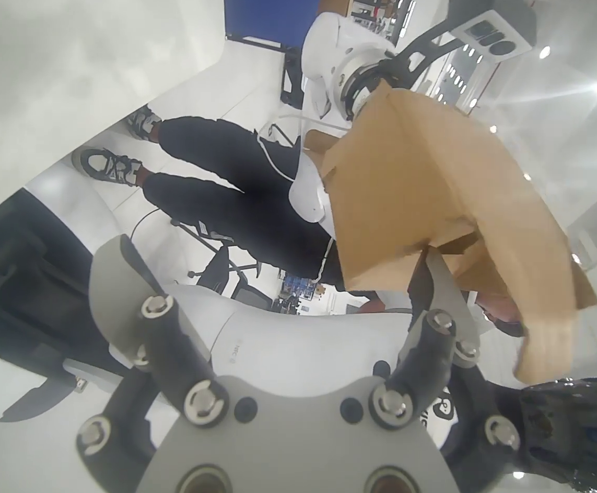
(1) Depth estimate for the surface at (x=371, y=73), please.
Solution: 230 millimetres.
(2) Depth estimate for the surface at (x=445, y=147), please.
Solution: 109 millimetres.
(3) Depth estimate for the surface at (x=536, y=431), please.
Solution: 323 millimetres.
